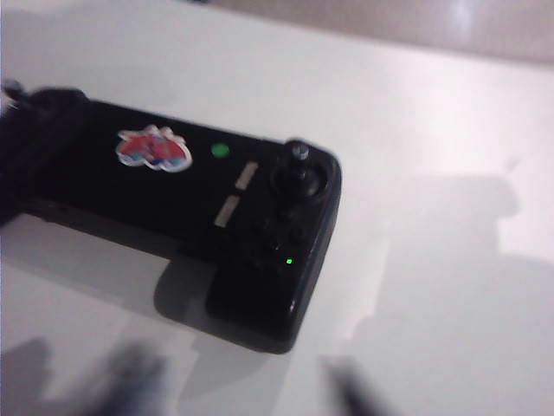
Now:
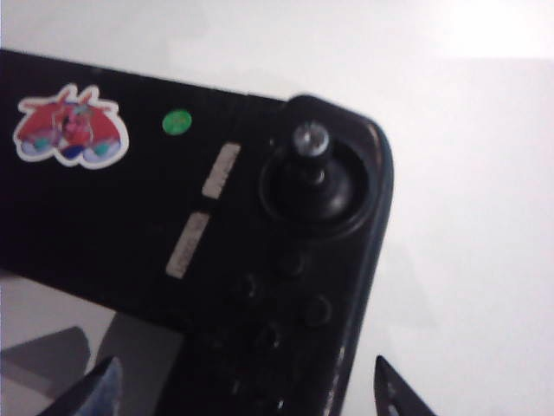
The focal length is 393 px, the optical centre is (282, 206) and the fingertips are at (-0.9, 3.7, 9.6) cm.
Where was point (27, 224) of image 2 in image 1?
[128, 198]
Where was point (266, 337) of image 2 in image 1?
[273, 244]
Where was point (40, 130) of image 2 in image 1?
[134, 148]
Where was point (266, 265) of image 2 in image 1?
[273, 215]
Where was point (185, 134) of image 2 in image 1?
[225, 157]
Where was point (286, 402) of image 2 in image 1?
[282, 269]
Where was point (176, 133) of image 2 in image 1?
[220, 156]
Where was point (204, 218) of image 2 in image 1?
[236, 198]
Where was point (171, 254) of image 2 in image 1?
[217, 216]
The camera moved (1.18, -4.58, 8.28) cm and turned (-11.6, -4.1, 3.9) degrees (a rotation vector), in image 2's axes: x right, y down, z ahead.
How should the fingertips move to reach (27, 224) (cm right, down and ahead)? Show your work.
In image 1: (128, 198)
Lens distortion: small
With the camera's turn undone = (128, 198) rotated by (11.6, 4.1, -3.9) degrees = (154, 128)
Disparity in x = 154 - 27 = 127 px
Pixels from centre = 154 - 282 = -128 px
Depth = (focal length × move right - pixels from centre × move ahead) / disparity = (393 × 1.18 - (-128) × 8.28) / 127 = (463.74 - (-1059.84)) / 127 = 1523.58 / 127 = 12.0 cm
Right of the camera = (x - centre x) × depth / focal length = (27 - 282) × 12.0 / 393 = -7.8 cm
Down from the camera = (y - centre y) × depth / focal length = (224 - 206) × 12.0 / 393 = 0.5 cm
Offset = (right, down, depth) - fingertips = (-7.8, 0.5, 12.0) - (-0.9, 3.7, 9.6) = (-6.9, -3.2, 2.4) cm
Would the fingertips close on that exact spot? no
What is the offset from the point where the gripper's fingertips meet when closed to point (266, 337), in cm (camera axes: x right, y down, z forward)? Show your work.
In image 1: (273, 244)
Lens distortion: small
With the camera's turn undone = (273, 244) rotated by (11.6, 4.1, -3.9) degrees = (301, 164)
Disparity in y = 164 - 337 = -173 px
Pixels from centre = 164 - 206 = -42 px
Depth = (focal length × move down - pixels from centre × move ahead) / disparity = (393 × (-4.58) - (-42) × 8.28) / (-173) = (-1799.94 - (-347.76)) / (-173) = -1452.18 / (-173) = 8.4 cm
Right of the camera = (x - centre x) × depth / focal length = (266 - 282) × 8.4 / 393 = -0.3 cm
Down from the camera = (y - centre y) × depth / focal length = (337 - 206) × 8.4 / 393 = 2.8 cm
Offset = (right, down, depth) - fingertips = (-0.3, 2.8, 8.4) - (-0.9, 3.7, 9.6) = (0.6, -0.9, -1.2) cm
Would the fingertips close on that exact spot? maybe
